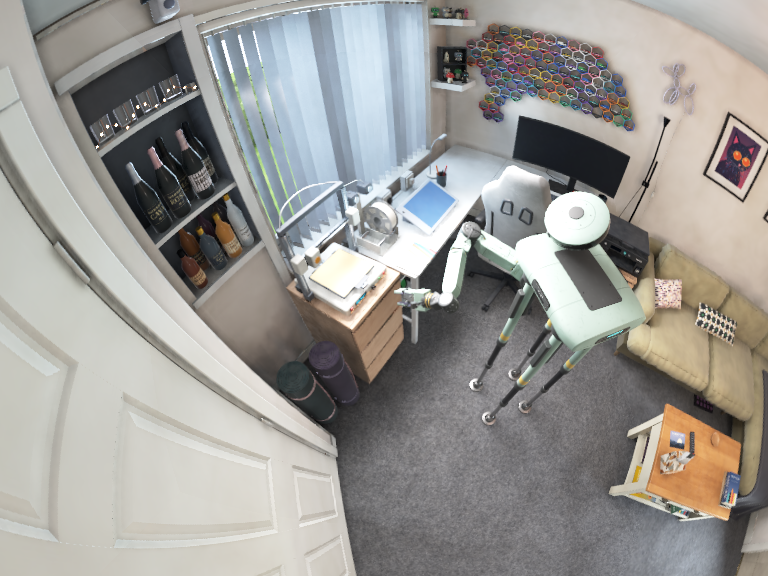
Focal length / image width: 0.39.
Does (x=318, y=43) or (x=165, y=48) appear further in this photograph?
(x=318, y=43)

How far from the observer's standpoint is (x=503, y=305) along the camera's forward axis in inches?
91.73

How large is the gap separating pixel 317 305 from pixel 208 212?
73.1cm

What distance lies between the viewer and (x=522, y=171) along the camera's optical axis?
4.427 ft

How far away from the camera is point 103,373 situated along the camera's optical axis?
0.305 metres

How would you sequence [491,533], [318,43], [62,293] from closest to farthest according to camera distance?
[62,293] < [318,43] < [491,533]

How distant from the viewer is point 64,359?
0.235 metres

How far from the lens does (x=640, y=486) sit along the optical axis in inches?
40.20

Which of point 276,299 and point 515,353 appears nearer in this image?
point 276,299

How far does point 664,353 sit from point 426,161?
2.469m

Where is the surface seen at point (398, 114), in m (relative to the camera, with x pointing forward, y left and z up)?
(1.875, -0.102, 1.216)

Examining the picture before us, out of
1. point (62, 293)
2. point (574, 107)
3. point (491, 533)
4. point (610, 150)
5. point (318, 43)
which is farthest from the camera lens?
point (574, 107)

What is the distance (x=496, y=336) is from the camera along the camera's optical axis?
2165mm

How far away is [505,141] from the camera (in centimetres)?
224.3

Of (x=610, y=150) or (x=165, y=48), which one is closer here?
(x=165, y=48)

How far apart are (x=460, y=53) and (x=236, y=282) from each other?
2.236 metres

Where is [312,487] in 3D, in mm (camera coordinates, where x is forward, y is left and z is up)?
(1120, 320, -892)

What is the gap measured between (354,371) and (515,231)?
1.382 metres

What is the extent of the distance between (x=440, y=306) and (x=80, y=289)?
110.1 centimetres

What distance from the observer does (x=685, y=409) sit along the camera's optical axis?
1472 millimetres

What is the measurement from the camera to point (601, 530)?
114.3cm

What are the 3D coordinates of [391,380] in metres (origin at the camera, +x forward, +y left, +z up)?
(2.033, -0.052, -0.644)

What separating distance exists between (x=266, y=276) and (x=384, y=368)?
3.469ft
